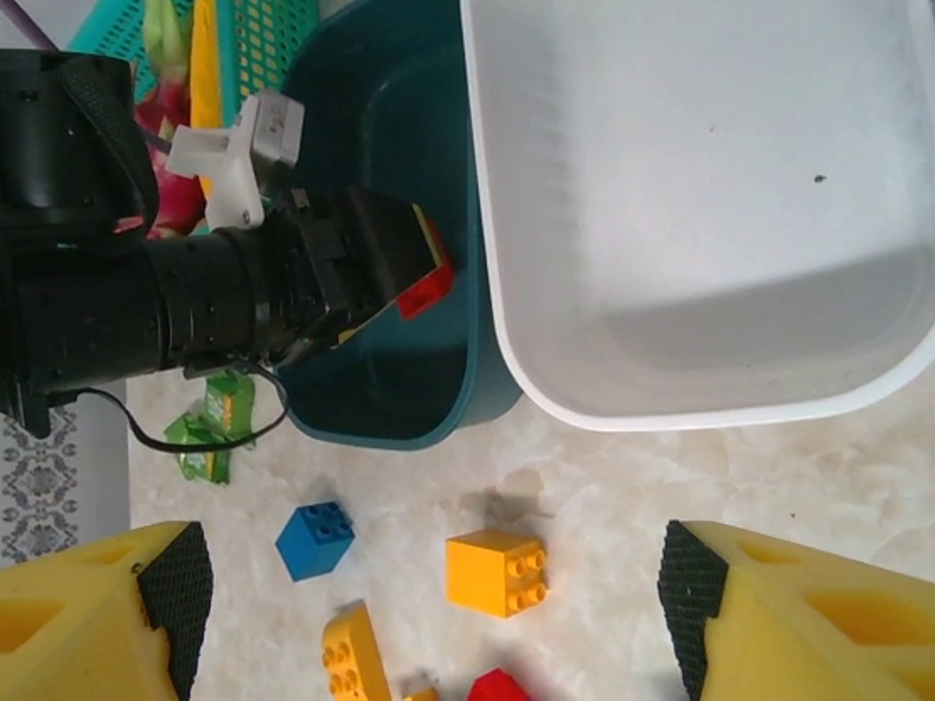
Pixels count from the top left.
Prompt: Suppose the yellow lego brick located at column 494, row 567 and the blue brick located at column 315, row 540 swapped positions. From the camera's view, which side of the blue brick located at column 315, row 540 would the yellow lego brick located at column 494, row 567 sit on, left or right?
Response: Left.

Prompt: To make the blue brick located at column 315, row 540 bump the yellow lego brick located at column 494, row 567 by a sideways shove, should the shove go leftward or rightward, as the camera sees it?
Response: Rightward.

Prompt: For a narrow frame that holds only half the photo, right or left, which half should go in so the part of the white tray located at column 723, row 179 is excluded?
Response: Left.

